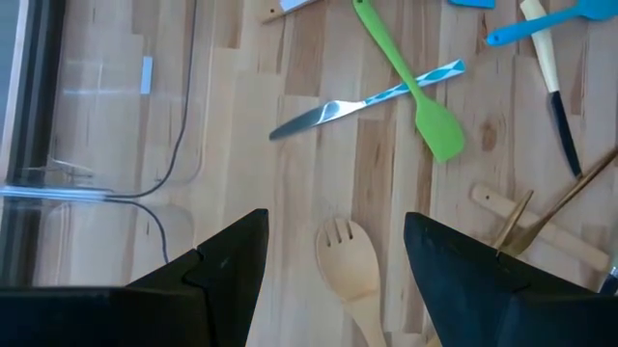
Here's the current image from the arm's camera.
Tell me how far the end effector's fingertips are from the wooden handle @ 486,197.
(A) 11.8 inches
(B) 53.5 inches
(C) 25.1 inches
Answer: (A)
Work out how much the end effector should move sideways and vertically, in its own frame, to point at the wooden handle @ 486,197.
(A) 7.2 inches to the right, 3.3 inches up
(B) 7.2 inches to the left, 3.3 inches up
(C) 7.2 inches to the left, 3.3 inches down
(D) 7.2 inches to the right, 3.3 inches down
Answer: (D)
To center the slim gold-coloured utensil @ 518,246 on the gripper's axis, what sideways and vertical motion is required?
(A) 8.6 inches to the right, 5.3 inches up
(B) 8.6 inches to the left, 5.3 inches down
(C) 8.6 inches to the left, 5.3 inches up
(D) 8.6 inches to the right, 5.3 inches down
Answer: (D)
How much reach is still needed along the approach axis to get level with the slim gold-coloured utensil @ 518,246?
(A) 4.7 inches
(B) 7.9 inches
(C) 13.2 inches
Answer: (B)
